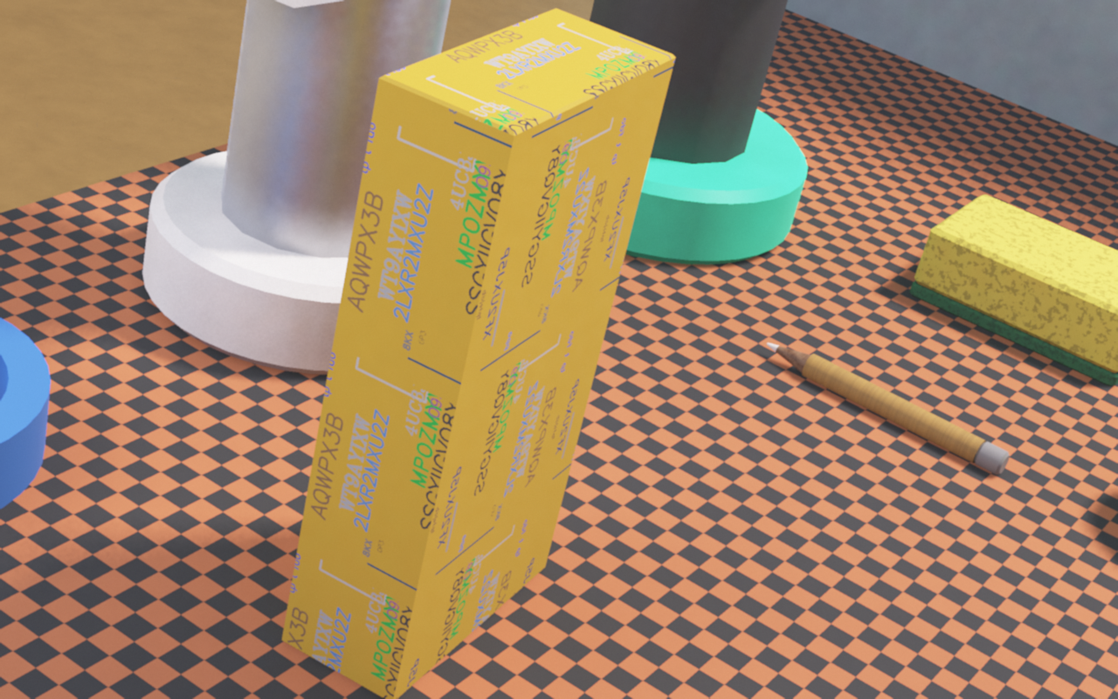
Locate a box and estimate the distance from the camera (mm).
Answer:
(468, 336), 439 mm

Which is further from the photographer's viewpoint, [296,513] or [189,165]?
[189,165]

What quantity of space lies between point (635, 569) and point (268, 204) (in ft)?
0.59

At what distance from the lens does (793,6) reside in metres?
1.11

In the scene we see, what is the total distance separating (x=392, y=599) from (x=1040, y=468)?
0.30 metres

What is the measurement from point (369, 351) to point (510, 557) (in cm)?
10.1

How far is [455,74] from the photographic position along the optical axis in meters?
0.44

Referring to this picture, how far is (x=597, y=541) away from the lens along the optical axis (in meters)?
0.58

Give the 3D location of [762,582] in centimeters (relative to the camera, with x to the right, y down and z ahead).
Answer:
(6.5, 7.4, 58.2)

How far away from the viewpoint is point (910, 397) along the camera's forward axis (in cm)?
71.0

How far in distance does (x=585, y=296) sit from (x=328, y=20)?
15.5 cm

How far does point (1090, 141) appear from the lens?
101.7 centimetres

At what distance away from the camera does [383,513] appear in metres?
0.47

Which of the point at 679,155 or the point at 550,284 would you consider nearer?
the point at 550,284

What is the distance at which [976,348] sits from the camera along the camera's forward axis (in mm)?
761

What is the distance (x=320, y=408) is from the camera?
0.61 m

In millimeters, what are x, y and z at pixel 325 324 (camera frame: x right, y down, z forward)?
(-79, -8, 619)

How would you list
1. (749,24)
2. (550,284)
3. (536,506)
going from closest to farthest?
(550,284) < (536,506) < (749,24)
